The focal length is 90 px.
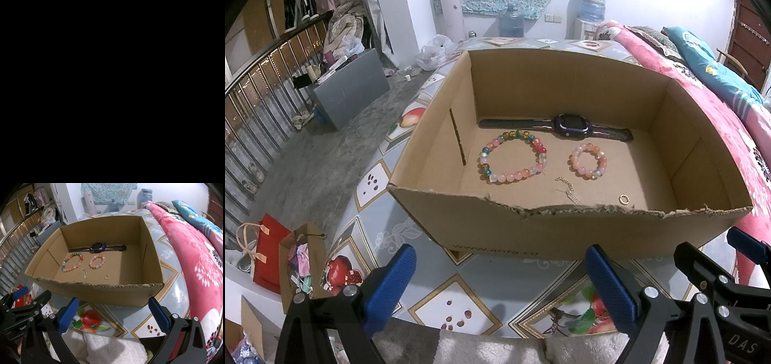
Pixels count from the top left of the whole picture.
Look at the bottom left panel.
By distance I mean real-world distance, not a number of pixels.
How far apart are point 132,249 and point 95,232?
0.144m

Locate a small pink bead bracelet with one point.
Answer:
(97, 262)

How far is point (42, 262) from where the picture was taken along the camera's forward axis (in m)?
0.202

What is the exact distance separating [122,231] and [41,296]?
0.915 ft

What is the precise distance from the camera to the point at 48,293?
12.1 centimetres

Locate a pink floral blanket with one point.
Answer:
[202,261]

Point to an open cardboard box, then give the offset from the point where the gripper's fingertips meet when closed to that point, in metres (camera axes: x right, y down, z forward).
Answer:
(97, 293), offset (-0.024, -0.010, -0.009)

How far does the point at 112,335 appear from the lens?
151mm

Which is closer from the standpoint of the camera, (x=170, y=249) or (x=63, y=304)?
(x=63, y=304)

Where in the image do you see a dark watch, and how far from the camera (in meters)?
(97, 247), 0.288 meters

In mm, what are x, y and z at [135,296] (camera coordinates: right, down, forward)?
(31, 31, 116)

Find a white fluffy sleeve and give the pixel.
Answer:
(111, 348)

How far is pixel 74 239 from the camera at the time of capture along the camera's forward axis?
0.977 feet

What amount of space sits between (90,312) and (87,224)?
27.1cm

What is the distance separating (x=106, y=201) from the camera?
4.921 ft

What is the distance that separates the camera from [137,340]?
141 mm

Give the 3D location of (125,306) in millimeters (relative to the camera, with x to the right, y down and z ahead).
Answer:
(25, 72, 181)

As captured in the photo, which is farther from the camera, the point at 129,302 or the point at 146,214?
the point at 146,214

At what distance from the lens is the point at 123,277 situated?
0.733ft

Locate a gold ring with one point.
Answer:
[107, 277]

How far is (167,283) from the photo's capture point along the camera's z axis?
0.192m

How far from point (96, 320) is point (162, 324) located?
5.91 inches

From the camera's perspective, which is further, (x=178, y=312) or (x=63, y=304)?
(x=63, y=304)
